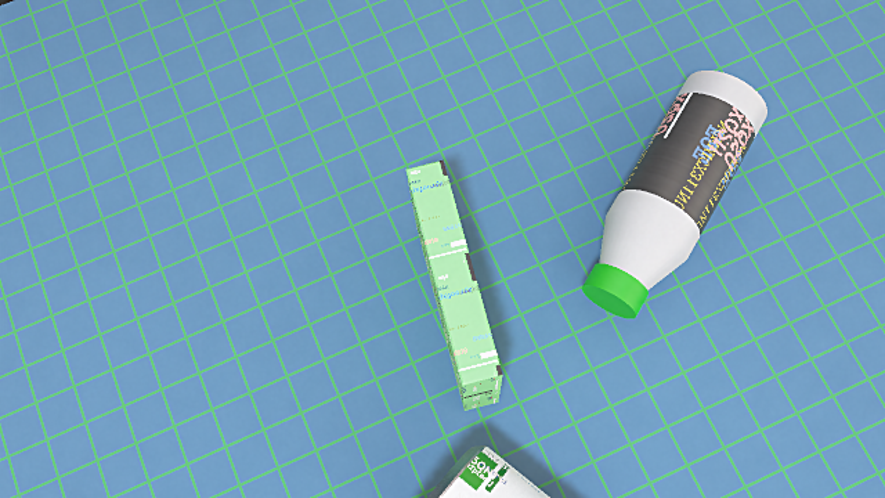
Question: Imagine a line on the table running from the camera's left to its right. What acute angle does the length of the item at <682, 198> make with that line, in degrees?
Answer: 58 deg

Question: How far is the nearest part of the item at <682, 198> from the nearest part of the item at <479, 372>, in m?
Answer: 0.054 metres

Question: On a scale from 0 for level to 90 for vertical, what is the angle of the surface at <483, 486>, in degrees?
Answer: 34 deg

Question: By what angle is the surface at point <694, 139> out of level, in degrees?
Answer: 8 deg

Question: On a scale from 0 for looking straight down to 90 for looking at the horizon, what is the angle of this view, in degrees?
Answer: 18 deg

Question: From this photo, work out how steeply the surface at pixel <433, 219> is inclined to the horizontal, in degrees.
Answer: 0 deg

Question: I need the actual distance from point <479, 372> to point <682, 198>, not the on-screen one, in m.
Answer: 0.139 metres

